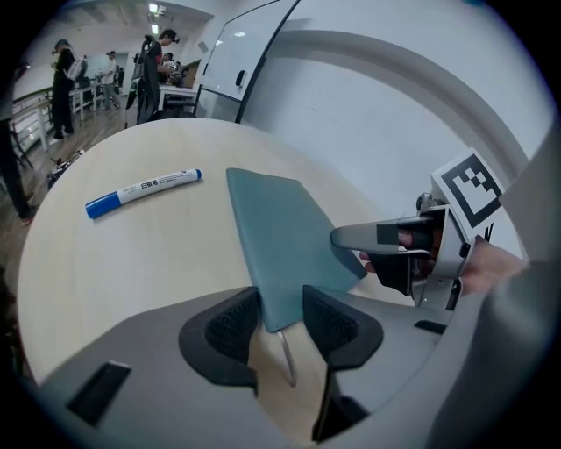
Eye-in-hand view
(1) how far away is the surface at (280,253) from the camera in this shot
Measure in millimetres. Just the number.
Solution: 124
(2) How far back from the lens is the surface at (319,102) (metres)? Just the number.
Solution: 0.679
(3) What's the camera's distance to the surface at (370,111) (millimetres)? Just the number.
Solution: 518
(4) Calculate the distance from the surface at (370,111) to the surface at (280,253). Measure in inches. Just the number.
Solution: 35.7
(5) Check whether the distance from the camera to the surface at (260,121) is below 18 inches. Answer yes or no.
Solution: no
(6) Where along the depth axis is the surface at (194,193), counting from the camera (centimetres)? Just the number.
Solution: 15.0
